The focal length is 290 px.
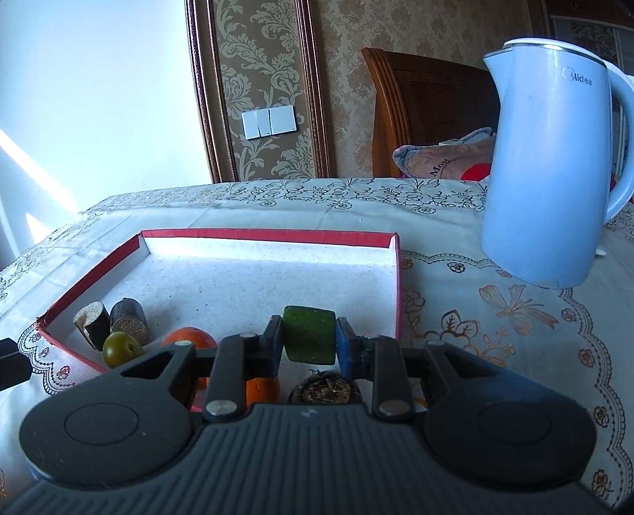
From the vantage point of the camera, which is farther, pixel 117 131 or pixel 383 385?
pixel 117 131

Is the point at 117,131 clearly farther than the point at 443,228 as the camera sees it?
Yes

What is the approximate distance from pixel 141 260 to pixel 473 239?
1.361ft

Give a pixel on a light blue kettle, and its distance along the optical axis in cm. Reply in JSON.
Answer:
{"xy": [548, 166], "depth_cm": 18.9}

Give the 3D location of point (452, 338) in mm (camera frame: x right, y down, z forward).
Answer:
(107, 65, 193)

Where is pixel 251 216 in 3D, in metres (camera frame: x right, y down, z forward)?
(-0.083, -0.049, 0.423)

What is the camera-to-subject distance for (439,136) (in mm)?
1123

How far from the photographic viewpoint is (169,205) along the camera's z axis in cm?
54.9

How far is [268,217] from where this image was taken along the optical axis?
413 mm

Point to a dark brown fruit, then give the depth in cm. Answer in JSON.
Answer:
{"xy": [325, 390], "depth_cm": 14.6}

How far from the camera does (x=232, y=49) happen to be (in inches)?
28.87

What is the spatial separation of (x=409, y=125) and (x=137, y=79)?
3.240 feet

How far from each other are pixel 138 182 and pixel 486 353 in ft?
3.28

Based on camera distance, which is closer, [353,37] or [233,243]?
[233,243]

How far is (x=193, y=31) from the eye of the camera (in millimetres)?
648

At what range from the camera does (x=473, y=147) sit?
1.01 m

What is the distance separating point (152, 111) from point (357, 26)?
0.83m

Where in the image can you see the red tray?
[394,278]

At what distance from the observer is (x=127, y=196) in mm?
682

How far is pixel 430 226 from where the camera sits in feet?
1.13
